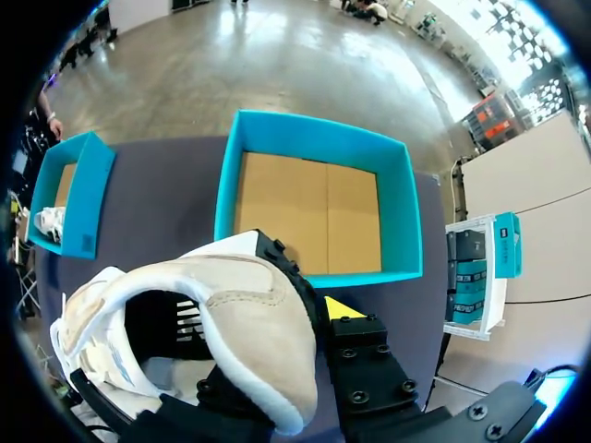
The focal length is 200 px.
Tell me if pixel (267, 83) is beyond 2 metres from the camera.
No.
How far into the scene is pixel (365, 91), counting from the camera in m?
1.76 metres.
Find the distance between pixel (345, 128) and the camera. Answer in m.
0.35 metres.
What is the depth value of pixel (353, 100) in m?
1.67 metres.
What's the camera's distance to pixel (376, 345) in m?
0.07 metres.
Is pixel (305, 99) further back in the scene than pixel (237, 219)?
Yes.
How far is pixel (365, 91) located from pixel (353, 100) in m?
0.31 metres.
